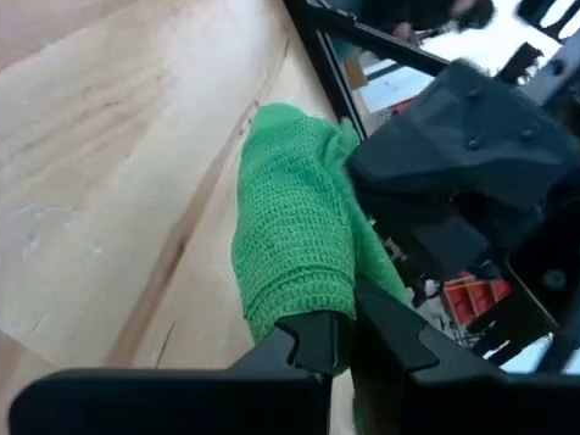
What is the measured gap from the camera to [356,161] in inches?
4.90

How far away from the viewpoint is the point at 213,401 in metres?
0.034

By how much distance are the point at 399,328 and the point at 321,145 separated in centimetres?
6.2

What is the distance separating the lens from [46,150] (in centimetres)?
12.4

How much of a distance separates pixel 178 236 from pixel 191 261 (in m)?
0.014

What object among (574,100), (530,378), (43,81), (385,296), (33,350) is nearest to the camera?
(530,378)

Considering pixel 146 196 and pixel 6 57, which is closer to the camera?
pixel 6 57

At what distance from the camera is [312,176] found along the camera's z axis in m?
0.107

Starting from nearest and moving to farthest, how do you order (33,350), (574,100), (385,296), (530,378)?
(530,378) → (385,296) → (33,350) → (574,100)

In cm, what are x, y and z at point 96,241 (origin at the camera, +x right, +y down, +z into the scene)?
(-6.6, 0.8, 13.5)

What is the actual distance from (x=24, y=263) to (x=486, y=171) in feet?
0.478

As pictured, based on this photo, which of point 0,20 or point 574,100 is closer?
point 0,20

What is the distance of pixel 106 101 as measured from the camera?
151 mm

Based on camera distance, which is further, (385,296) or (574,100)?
(574,100)

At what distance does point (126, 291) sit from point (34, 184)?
0.047 metres

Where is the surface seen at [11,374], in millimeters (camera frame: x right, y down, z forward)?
(-71, 40, 101)

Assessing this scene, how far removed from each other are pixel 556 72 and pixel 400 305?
0.124 meters

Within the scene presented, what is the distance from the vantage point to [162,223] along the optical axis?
0.166 metres

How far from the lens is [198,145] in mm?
202

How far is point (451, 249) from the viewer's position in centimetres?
15.3

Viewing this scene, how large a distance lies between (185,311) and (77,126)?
0.083 meters

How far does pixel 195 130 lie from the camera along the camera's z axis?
0.666ft

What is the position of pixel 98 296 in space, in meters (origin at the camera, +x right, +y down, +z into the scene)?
(-0.063, 0.026, 0.130)
